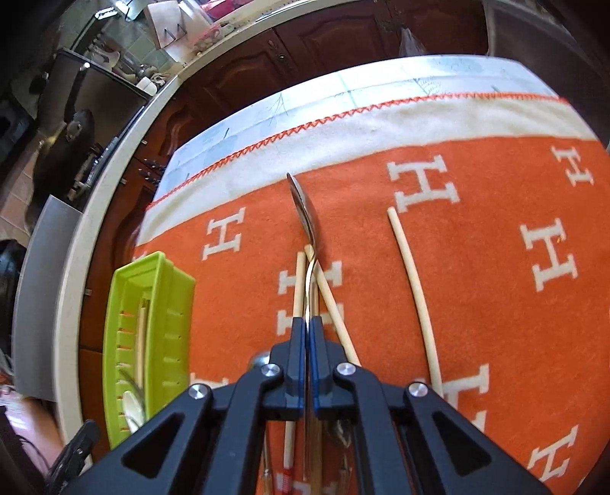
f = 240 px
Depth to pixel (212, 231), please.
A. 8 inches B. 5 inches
A

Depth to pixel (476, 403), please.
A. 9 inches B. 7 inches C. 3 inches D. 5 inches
C

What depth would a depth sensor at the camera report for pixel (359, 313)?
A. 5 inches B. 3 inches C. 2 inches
A

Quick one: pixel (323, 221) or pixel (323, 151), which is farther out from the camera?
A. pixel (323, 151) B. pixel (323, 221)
A

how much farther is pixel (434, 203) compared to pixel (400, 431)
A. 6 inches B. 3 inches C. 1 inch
B

